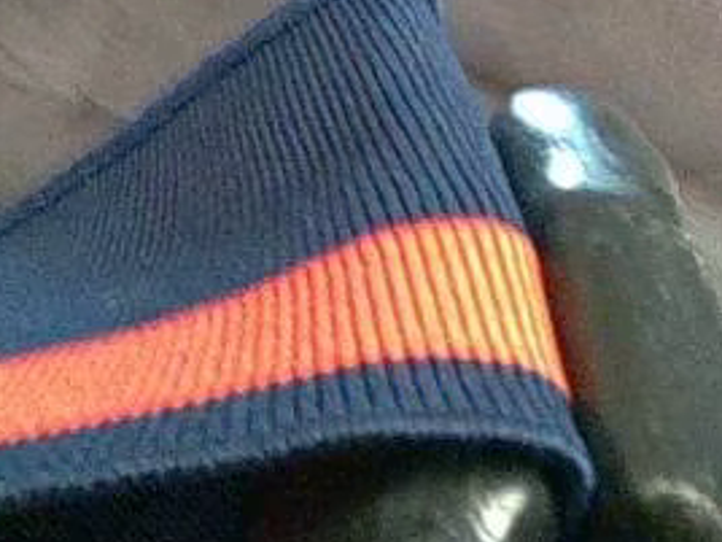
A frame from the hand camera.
**Quick one: depth of the spot at pixel <173, 311>? Round it.**
7 centimetres

**What's the depth of the spot at pixel <416, 79> in this frame? Round it.**
8 centimetres

**In this image, which is closer: the spot at pixel <1, 9> or the spot at pixel <553, 513>?**
The spot at pixel <553, 513>

